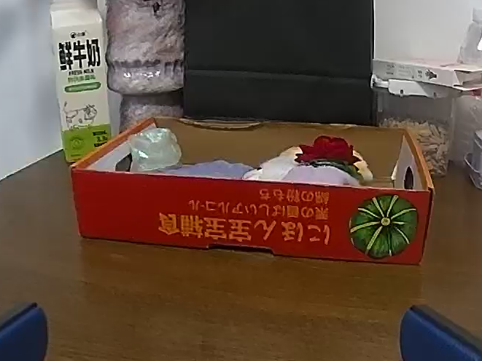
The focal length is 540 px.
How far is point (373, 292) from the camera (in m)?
0.422
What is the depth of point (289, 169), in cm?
49.9
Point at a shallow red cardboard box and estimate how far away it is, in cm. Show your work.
Location: (375, 222)
Edges: (71, 176), (432, 198)
Apparent size = √((432 - 71)² + (198 - 176)²) = 362 px
Physical size ≈ 32.9 cm
Depth = focal length · physical size / apparent size = 540 · 32.9 / 362 = 49.1 cm
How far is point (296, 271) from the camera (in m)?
0.457
